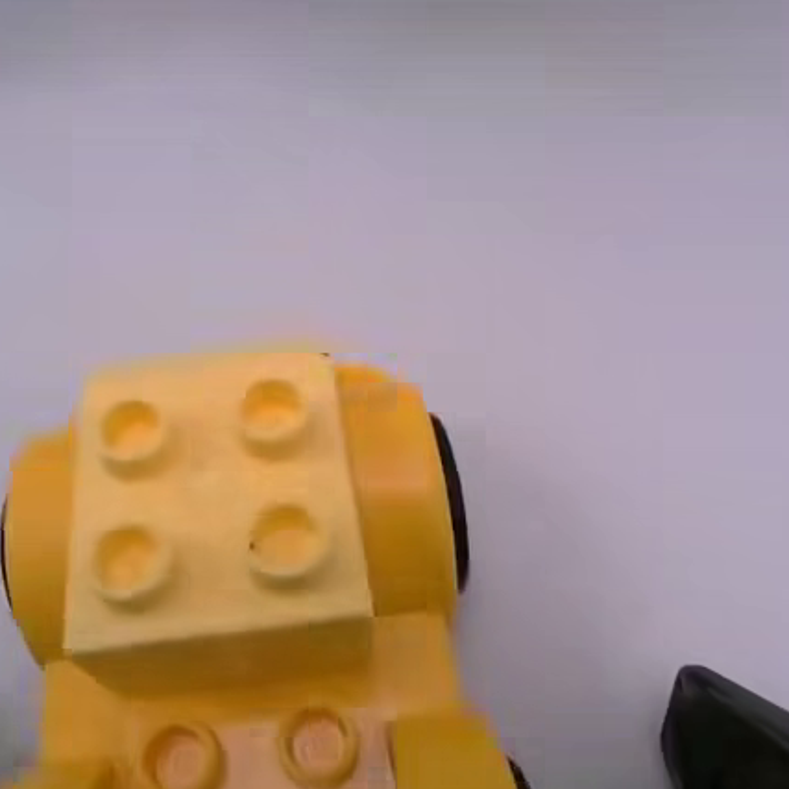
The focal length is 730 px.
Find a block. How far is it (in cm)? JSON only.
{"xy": [217, 571], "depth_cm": 7.5}
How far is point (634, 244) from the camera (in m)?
0.146
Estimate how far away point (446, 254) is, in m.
0.149
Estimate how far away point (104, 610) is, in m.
0.075
